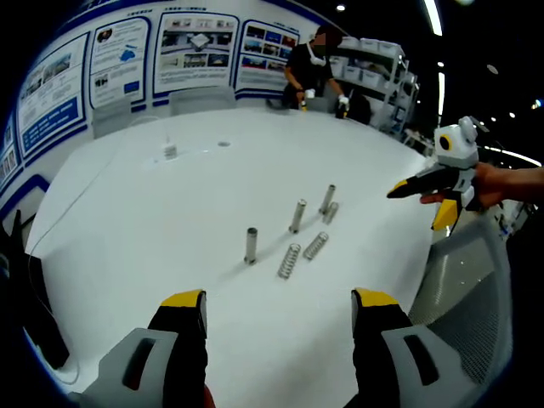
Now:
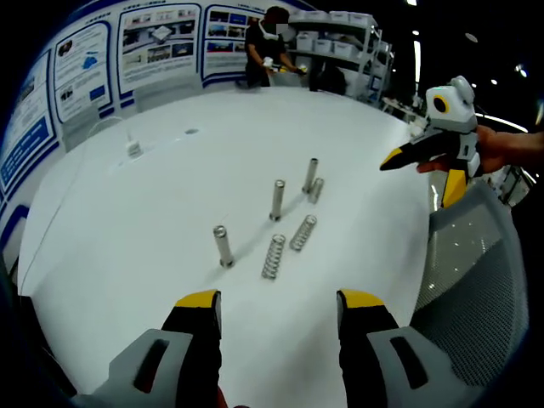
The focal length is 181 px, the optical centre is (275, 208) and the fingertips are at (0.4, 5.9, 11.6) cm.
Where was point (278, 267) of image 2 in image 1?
[292, 270]
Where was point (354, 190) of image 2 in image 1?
[364, 215]
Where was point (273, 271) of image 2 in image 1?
[287, 272]
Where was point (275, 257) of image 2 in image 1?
[291, 261]
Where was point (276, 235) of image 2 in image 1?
[293, 244]
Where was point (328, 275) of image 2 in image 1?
[335, 284]
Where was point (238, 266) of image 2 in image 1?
[258, 264]
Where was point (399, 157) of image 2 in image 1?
[404, 188]
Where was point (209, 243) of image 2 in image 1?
[237, 242]
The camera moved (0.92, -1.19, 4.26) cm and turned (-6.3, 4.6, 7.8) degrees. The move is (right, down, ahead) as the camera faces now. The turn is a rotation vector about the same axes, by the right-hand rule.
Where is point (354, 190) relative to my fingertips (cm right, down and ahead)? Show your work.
Same point in image 1: (364, 215)
Lens distortion: small
Corrected for the turn = (364, 215) rotated by (6.3, -4.6, -7.8) degrees = (346, 184)
Disparity in x = 346 - 354 = -8 px, too small to triangulate
Depth by eye: about 30.6 cm
Right of the camera: about 14.2 cm
Down from the camera: about -3.2 cm
From the fingertips = (right, down, depth) - fingertips = (14.2, -3.2, 30.6) - (0.4, 5.9, 11.6) = (13.8, -9.1, 19.0) cm
Would closing now pinch that exact spot? no
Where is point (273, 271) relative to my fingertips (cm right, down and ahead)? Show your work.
Same point in image 1: (287, 272)
Lens distortion: small
Corrected for the turn = (287, 272) rotated by (6.3, -4.6, -7.8) degrees = (279, 249)
Disparity in y = 249 - 271 = -22 px
Pixels from centre = 249 - 208 = 41 px
Depth = (focal length * move down - pixels from centre * move ahead) / disparity = (181 * (-1.19) - 41 * 4.26) / (-22) = (-215.39 - 174.66) / (-22) = -390.05 / (-22) = 17.7 cm
Right of the camera: about -0.3 cm
Down from the camera: about 6.5 cm
From the fingertips = (right, down, depth) - fingertips = (-0.3, 6.5, 17.7) - (0.4, 5.9, 11.6) = (-0.7, 0.6, 6.1) cm
Would closing now pinch that exact spot? no
